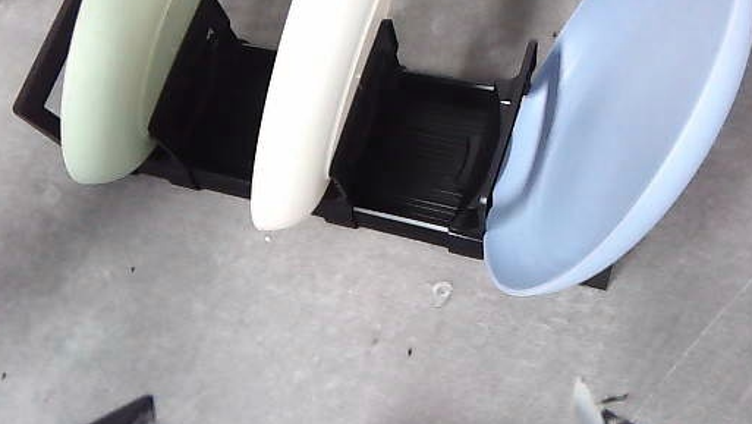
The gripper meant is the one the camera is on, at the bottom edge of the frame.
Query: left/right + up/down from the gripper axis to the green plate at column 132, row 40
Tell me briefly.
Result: Go 12.5 centimeters to the left and 6.7 centimeters up.
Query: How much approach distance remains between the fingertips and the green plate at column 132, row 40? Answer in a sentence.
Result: The along-axis distance from the fingertips to the green plate at column 132, row 40 works out to 25.9 centimeters.
